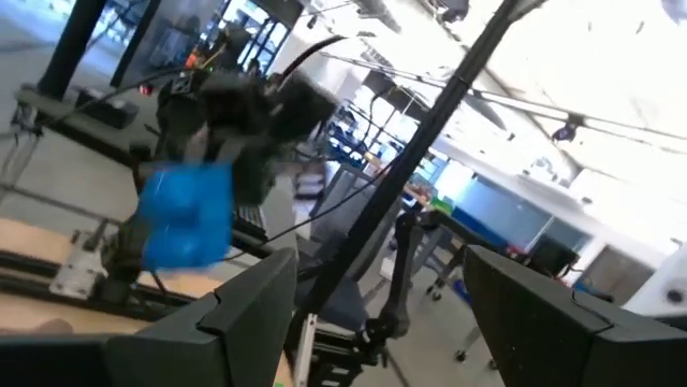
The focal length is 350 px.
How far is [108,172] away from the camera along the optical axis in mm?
2605

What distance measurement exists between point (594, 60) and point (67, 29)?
154.65 inches

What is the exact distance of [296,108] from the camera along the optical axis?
1.173ft

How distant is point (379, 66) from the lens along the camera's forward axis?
4774 millimetres

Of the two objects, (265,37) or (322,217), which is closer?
(322,217)

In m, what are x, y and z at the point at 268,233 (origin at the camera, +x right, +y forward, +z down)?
(-0.224, 1.008, 0.106)

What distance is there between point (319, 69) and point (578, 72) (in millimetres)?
3132

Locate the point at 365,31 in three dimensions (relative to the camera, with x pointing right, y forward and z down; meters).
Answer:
(0.263, 4.737, -2.259)

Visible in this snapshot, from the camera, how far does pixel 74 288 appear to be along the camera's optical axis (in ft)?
1.82

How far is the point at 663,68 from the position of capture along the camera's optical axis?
2.83 meters

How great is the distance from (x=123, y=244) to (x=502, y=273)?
62.2 centimetres

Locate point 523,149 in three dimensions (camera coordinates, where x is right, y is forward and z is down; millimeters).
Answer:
(2512, 4909, -668)

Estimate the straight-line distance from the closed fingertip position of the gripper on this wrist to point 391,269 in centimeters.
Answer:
176.1

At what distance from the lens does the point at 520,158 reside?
4.92m

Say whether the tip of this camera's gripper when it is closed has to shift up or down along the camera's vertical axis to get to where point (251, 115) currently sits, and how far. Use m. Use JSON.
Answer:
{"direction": "up", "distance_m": 0.094}

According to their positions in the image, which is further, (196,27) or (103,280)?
(196,27)

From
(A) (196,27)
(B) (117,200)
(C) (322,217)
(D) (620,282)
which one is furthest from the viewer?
(D) (620,282)

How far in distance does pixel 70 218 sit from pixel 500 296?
2.48 meters

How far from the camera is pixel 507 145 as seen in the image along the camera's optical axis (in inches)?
194.88

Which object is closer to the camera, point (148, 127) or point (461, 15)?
point (148, 127)

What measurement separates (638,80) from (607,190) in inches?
78.31

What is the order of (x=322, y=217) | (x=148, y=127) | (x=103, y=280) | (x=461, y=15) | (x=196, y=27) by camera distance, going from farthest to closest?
(x=461, y=15)
(x=322, y=217)
(x=196, y=27)
(x=148, y=127)
(x=103, y=280)

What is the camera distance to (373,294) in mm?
1972

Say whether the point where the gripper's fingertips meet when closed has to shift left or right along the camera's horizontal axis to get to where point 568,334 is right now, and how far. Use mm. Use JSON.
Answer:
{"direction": "right", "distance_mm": 30}

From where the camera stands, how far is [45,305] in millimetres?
527

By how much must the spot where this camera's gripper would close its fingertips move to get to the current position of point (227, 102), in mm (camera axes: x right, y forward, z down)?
(-118, 205, -105)

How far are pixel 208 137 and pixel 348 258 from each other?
46.3 cm
